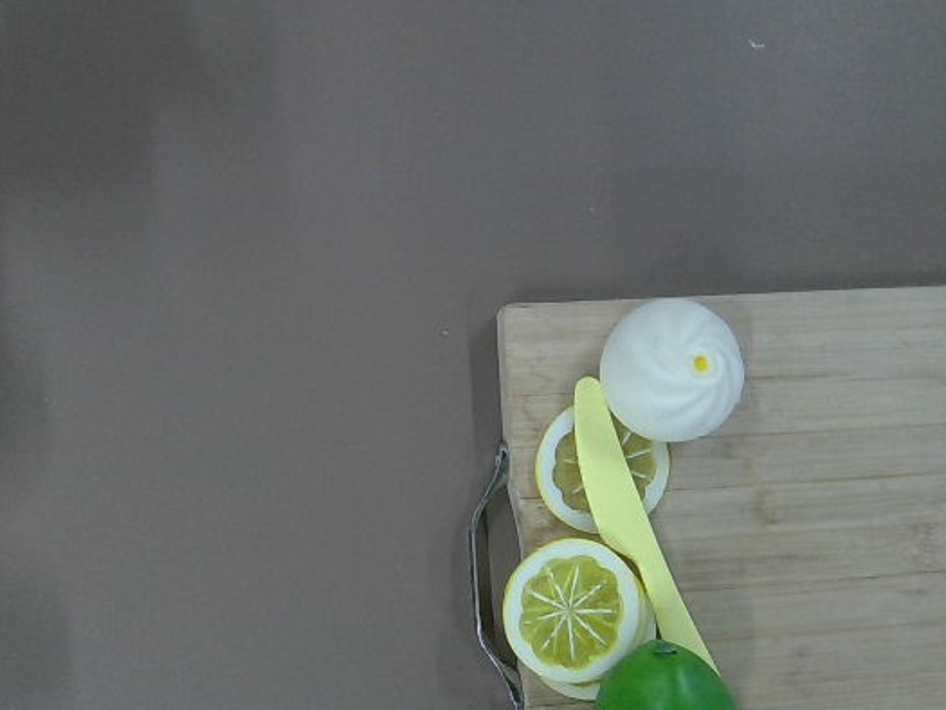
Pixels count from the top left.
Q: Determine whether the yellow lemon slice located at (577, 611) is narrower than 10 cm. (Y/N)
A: Y
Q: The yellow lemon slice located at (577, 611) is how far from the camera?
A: 0.34 m
